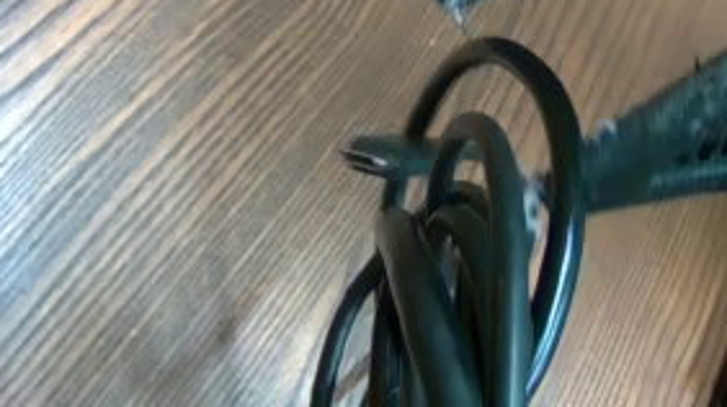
Q: Using depth, how far is pixel [6, 300] from pixel [305, 137]?
A: 10.9 centimetres
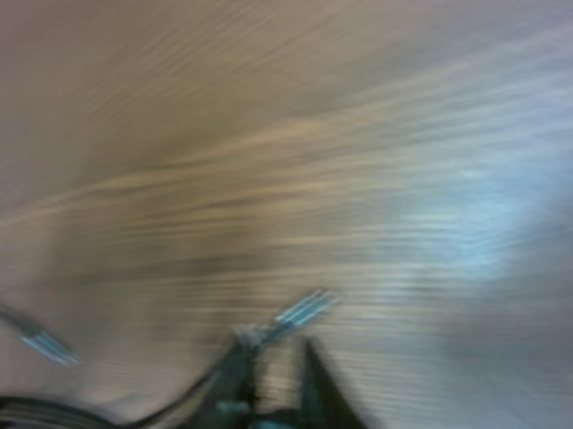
Q: Using depth, how far is pixel [467, 124] from pixel [543, 243]?
A: 6.1 centimetres
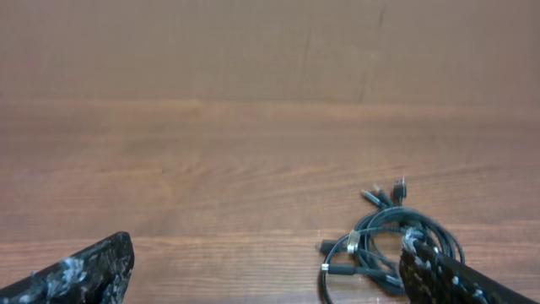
Q: Using depth, how far is pixel [300, 252] from pixel [429, 56]?
A: 55.8 centimetres
